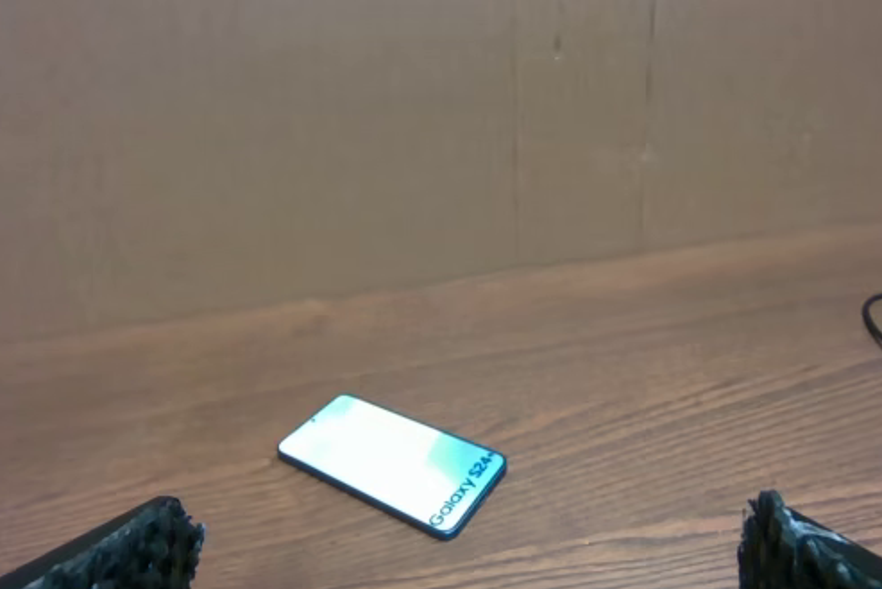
From the wrist camera, does the phone at [412, 468] show up left or right of the gripper?
(A) left
(B) right
Answer: A
would 0.5 meters of forward travel leave the gripper short of the phone at [412, 468]
(A) Yes
(B) No
Answer: B
